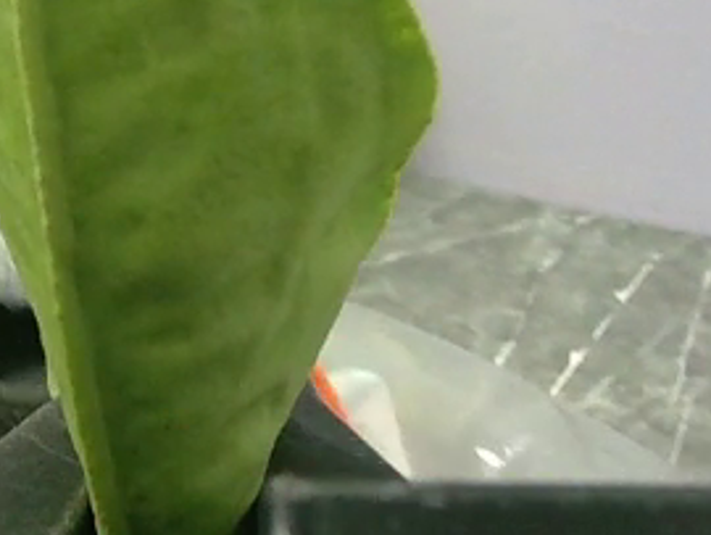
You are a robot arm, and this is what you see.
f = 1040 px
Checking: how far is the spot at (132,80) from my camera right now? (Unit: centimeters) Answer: 6.0 cm or so.
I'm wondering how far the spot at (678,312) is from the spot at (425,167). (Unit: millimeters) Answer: I get 254 mm.
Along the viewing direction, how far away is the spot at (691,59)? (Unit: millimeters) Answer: I'd say 672 mm.
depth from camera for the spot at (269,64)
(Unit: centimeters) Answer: Looks like 6.3 cm.
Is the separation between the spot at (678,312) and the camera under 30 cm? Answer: No
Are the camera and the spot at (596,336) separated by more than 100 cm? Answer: No
